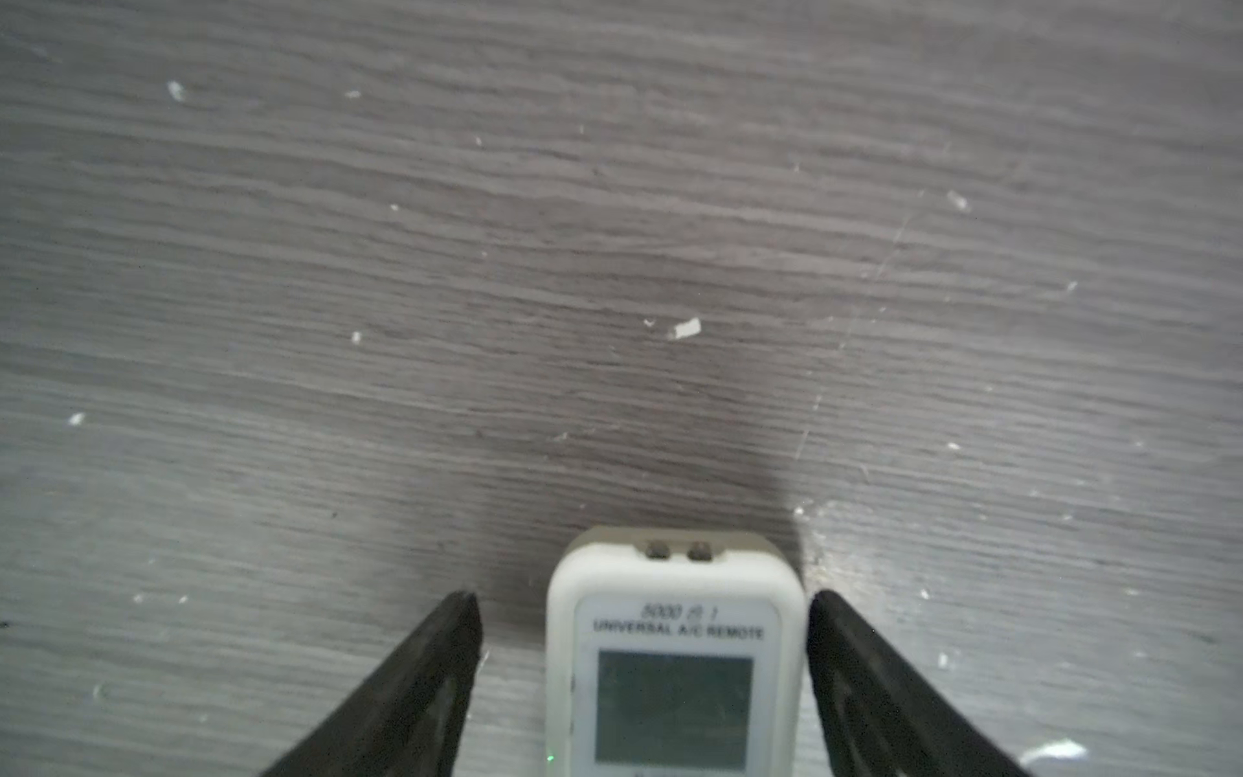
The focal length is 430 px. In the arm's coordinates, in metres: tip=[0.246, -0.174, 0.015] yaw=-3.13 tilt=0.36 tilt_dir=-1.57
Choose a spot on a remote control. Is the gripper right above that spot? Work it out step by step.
Remote control: at (675, 672)
Where the gripper would land: (632, 622)
Error right in the image ≈ 0.007 m
Error up in the image ≈ -0.001 m
Image right, in the arm's axes = (cos(yaw), sin(yaw)) = (cos(-3.13), sin(-3.13)) = (-1.000, -0.012)
Image up, in the arm's axes = (-sin(yaw), cos(yaw)) = (0.012, -1.000)
Move = error right · image right + error up · image up = 0.007 · (-1.000, -0.012) + (-0.001) · (0.012, -1.000) = (-0.007, 0.001) m
Target = tip + move = (0.246, -0.174) + (-0.007, 0.001) = (0.239, -0.173) m
Length of the move = √((-0.007)² + 0.001²) = 0.007 m
Lined up (within 0.02 m)? 0.007 < 0.02, so yes
